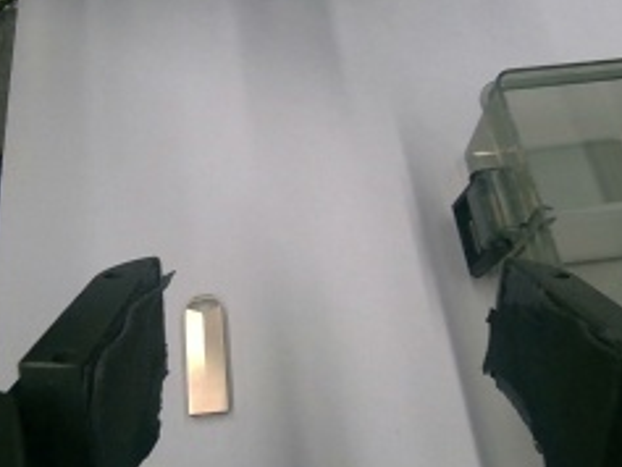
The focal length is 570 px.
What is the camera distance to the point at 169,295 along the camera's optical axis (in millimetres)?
187

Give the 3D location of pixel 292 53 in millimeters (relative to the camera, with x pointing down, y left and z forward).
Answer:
(-72, 8, 232)

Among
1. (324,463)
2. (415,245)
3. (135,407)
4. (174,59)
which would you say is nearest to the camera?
(135,407)

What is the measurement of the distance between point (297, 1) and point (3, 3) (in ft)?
3.410

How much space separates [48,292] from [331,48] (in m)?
0.143

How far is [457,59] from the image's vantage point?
23.4cm

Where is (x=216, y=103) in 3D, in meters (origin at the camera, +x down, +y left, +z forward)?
(-0.050, 0.037, 0.220)

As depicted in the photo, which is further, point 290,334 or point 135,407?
point 290,334

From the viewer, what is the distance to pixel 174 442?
167 millimetres

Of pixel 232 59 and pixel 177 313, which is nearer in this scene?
pixel 177 313

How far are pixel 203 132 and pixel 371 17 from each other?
3.45 inches

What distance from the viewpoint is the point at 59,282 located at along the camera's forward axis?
187 millimetres

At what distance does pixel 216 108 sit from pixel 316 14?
0.202 feet

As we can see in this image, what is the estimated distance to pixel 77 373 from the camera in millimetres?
66

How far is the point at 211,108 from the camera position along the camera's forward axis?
21.9cm

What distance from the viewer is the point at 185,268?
0.191 metres

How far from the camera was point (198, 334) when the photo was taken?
0.180 meters

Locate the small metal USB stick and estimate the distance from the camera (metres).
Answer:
[206, 355], 0.177 metres
